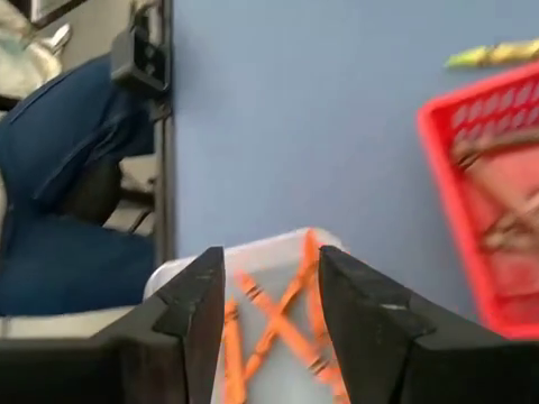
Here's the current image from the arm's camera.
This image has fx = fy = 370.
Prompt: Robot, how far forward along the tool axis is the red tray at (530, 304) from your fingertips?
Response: 6.1 centimetres ahead.

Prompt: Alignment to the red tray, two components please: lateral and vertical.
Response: Shift it 13.9 centimetres right and 6.0 centimetres down.

